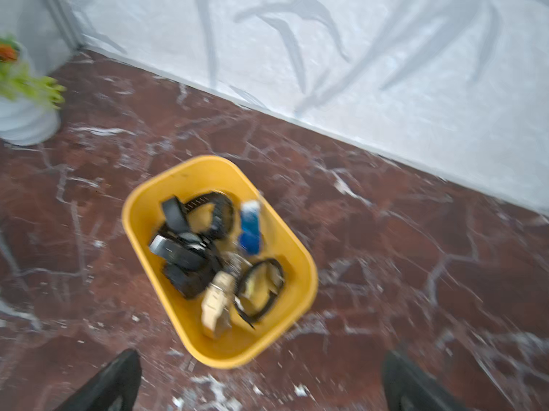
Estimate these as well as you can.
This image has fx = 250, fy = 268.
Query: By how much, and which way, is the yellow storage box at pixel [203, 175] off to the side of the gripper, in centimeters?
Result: left 9.0 cm
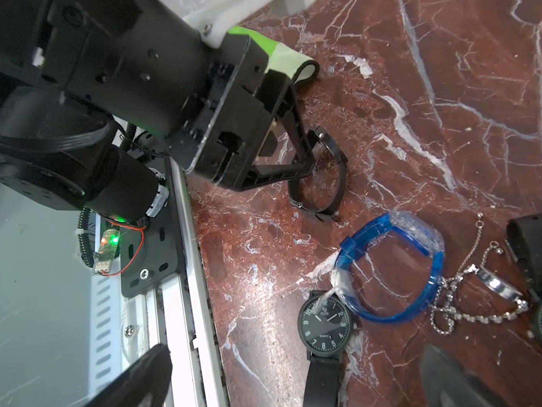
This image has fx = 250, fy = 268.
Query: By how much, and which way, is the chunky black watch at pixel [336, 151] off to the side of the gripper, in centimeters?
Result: right 3.5 cm
